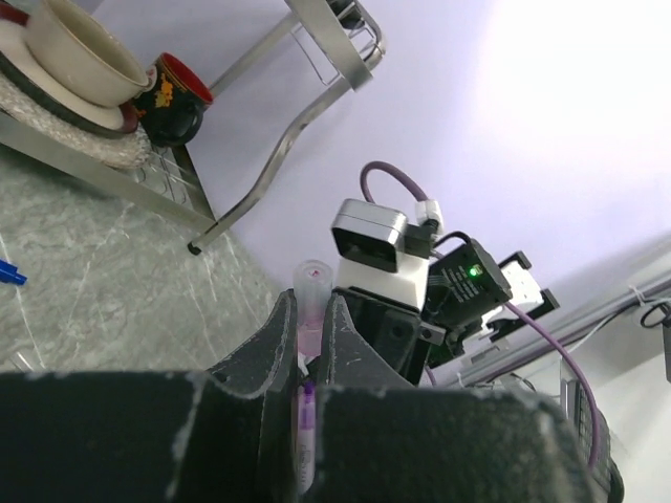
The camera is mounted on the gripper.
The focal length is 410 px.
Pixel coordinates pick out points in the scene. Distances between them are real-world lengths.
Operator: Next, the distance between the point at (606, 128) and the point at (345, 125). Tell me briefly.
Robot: 45.5 centimeters
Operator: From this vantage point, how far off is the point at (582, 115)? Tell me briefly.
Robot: Maybe 70.2 centimeters.
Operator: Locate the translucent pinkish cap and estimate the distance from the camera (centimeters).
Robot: (311, 285), 14.1 centimeters
